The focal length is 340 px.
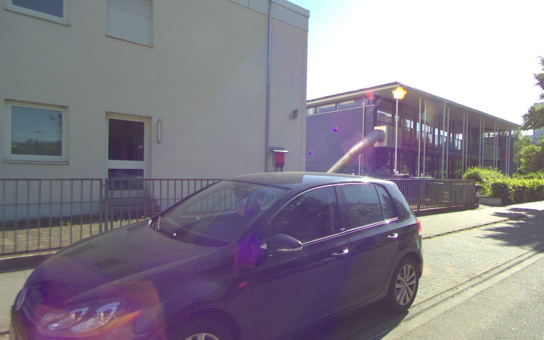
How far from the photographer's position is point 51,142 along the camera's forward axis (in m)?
11.4

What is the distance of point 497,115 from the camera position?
31.7 m

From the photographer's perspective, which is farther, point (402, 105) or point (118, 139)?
point (402, 105)

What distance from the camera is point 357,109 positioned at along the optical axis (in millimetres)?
24374

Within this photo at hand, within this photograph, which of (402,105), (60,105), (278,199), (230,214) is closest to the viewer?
(278,199)

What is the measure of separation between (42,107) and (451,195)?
1405 centimetres

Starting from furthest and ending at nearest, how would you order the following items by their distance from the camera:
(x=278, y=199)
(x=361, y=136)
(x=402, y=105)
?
(x=402, y=105) > (x=361, y=136) > (x=278, y=199)

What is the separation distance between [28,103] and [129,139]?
4996 mm

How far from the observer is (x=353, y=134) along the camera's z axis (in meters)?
24.6

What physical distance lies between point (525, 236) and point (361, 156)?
15.9 m

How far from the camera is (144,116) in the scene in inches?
430

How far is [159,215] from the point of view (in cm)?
350

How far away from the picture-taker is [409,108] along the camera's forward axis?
28514 mm

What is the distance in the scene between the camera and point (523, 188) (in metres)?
18.9

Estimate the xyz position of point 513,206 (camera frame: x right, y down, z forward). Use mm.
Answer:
(11062, 1618, 15257)

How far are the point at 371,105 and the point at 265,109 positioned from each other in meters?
12.4

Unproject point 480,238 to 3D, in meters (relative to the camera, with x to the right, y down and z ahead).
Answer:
(4.96, 1.56, 7.90)

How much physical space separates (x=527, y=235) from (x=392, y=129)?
1511 cm

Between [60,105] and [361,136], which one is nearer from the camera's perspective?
[60,105]

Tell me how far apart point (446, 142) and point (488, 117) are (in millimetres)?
8334

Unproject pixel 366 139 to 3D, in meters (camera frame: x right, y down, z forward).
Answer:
(6.22, -1.91, 22.12)

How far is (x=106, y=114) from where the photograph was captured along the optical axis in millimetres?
10237
